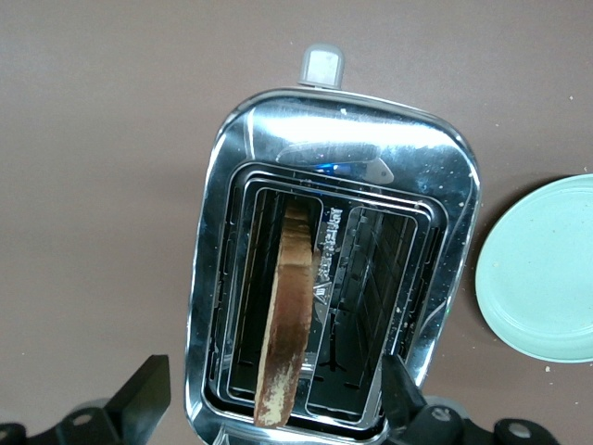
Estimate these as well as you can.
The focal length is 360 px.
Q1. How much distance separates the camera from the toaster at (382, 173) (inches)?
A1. 7.3 inches

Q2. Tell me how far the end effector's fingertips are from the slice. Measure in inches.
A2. 1.1 inches

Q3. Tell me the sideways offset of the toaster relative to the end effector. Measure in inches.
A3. right: 2.1 inches

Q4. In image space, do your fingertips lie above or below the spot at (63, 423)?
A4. above

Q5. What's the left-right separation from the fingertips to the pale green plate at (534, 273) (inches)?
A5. right: 10.1 inches

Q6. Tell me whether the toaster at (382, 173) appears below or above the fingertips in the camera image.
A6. above

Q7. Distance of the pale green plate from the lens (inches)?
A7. 14.7 inches

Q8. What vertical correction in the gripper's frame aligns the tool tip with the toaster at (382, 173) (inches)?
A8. up: 3.4 inches

